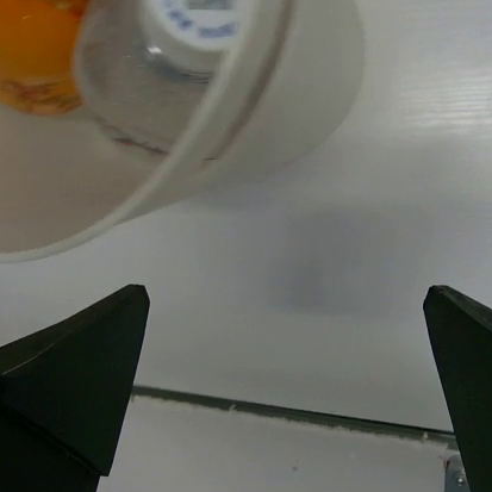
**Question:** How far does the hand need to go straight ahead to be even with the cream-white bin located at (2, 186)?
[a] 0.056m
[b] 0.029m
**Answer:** a

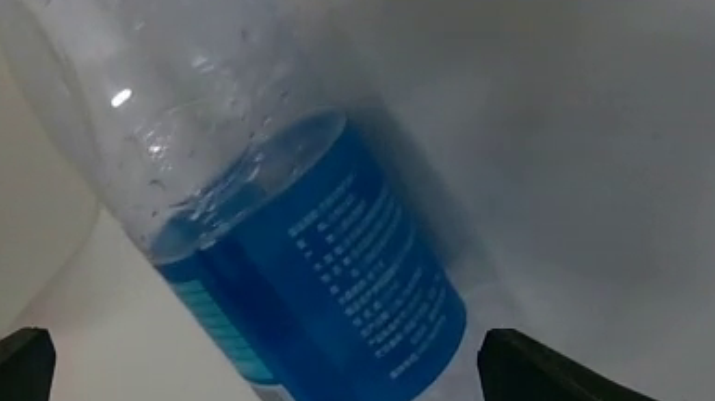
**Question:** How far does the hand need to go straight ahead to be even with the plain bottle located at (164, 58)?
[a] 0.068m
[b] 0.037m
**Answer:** a

